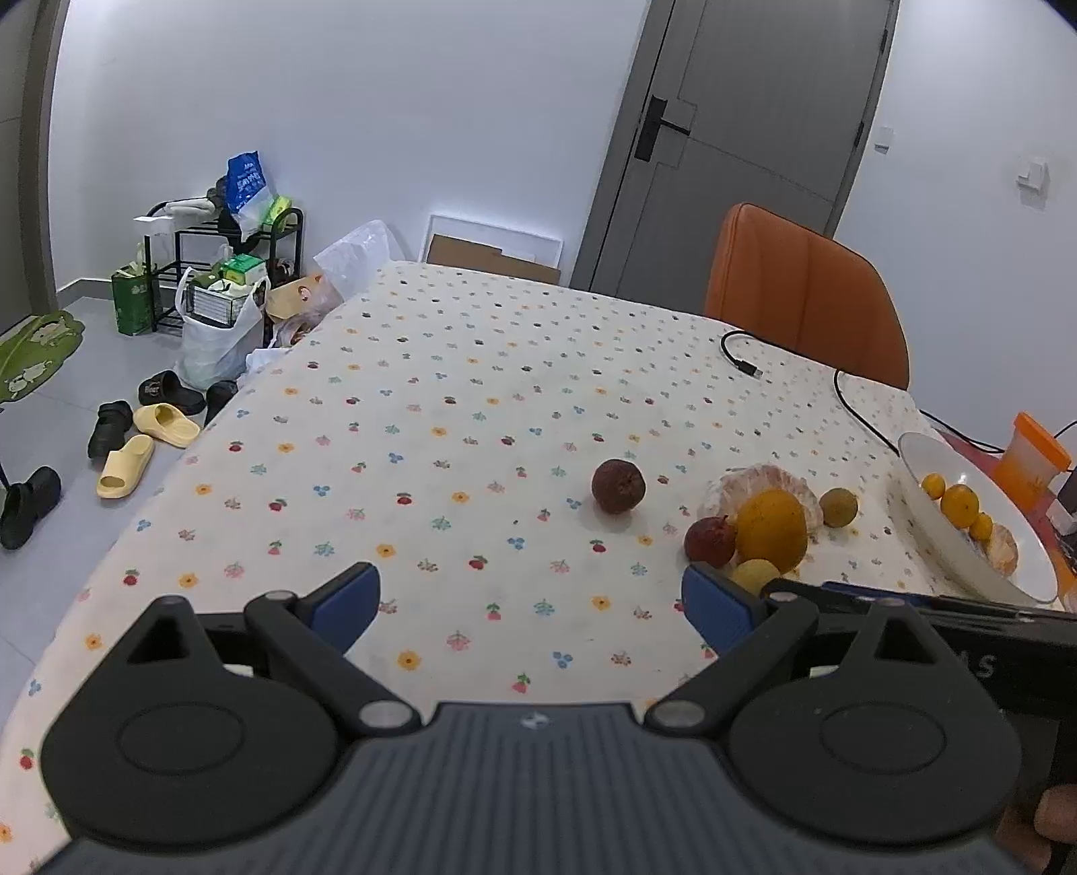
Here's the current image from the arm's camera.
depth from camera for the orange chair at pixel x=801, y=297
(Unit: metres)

Roughly 0.66 m.

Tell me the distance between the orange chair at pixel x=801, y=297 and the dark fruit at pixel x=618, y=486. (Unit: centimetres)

Roughly 61 cm.

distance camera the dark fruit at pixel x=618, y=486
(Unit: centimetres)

Roughly 23 cm.

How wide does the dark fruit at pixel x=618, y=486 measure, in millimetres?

Roughly 25 mm.

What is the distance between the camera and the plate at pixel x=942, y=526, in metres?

Roughly 0.25 m.

